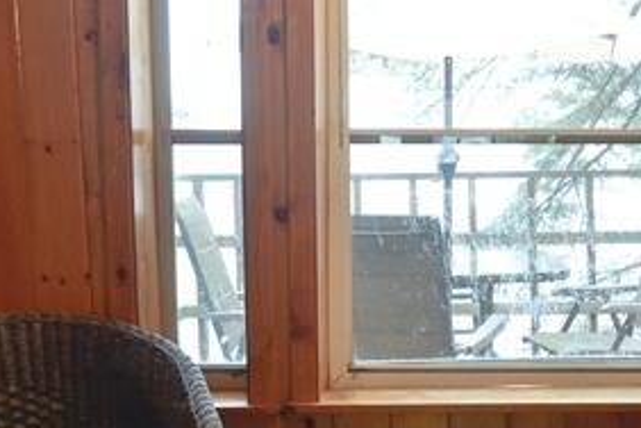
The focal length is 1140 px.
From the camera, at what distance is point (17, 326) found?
248 cm

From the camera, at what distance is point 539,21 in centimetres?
269

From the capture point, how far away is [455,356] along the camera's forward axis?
279 cm

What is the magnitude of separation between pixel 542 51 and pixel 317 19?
1.77ft

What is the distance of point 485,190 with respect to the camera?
9.02 feet

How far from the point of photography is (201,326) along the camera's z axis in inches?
113

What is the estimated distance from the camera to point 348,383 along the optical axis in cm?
276

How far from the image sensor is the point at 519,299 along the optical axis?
9.07ft

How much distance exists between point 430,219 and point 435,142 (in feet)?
0.61

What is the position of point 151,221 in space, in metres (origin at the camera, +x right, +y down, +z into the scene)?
(-0.40, 0.02, 2.78)

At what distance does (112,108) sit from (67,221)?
277 mm

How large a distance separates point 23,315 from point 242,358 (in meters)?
0.56

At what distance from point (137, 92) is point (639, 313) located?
130 centimetres

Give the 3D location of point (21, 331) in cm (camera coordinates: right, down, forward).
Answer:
(-63, 25, 248)

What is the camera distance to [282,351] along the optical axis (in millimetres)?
2596

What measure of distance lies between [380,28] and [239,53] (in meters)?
0.36

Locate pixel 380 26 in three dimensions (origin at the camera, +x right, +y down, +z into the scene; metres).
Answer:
(0.15, -0.44, 2.76)

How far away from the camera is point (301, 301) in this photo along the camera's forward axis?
2.59 metres
